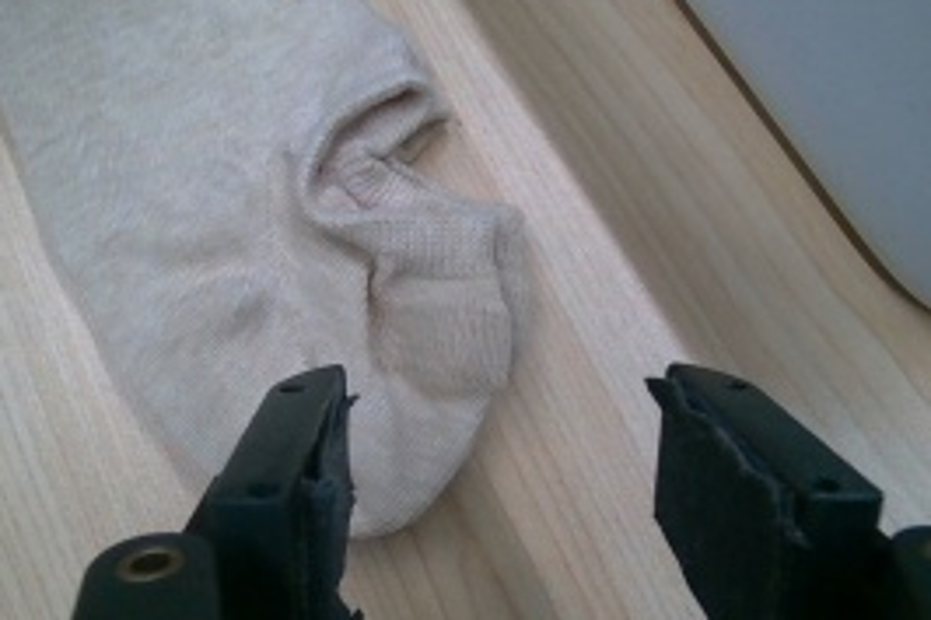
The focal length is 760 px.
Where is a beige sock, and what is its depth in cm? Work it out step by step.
Location: (222, 106)
Endpoints: (75, 294), (438, 105)
Apparent size = sqrt((438 - 75)^2 + (294 - 105)^2) = 409 px
Physical size ≈ 8.8 cm
Distance from the camera = focal length * physical size / apparent size = 760 * 8.8 / 409 = 16.4 cm
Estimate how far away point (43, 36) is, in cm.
17.6
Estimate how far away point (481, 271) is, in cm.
15.6
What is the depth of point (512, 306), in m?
0.16
